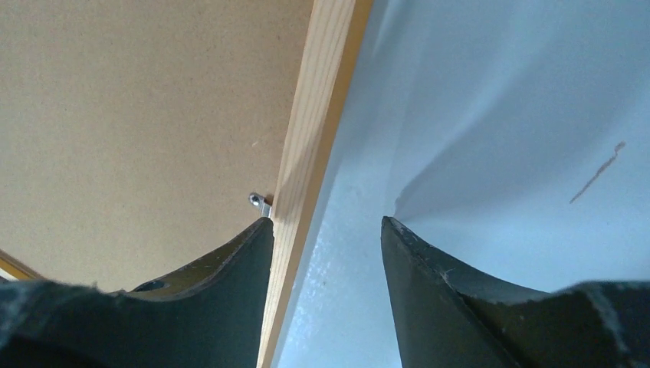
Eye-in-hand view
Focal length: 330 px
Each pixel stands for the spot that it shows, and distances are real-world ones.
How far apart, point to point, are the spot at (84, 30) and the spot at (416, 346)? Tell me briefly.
Around 209 millimetres, point to point.
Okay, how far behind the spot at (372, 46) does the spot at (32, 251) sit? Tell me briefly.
About 183 millimetres.
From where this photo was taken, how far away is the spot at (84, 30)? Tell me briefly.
About 168 millimetres from the camera.
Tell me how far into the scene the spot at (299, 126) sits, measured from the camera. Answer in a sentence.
The camera is 136 millimetres from the spot at (299, 126).
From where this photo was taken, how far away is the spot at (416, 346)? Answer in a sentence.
The camera is 91 millimetres from the spot at (416, 346).
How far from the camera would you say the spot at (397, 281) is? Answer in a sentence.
It's about 113 millimetres away.
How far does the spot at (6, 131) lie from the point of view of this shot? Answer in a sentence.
I'd say 235 millimetres.
